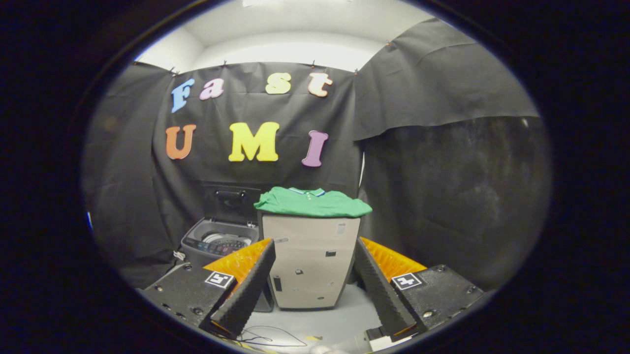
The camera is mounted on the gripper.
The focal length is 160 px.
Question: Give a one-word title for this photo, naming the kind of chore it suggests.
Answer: Laundry

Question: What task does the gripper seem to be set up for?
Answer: It seems to be about to pick up a garment, perhaps to put it in the washing machine.

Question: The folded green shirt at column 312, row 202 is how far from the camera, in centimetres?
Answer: 60.0 cm.

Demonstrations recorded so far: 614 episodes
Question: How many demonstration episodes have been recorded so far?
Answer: So far, 614 episodes have been recorded.

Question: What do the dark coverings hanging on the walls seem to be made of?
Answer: They seem to be made of black fabric.

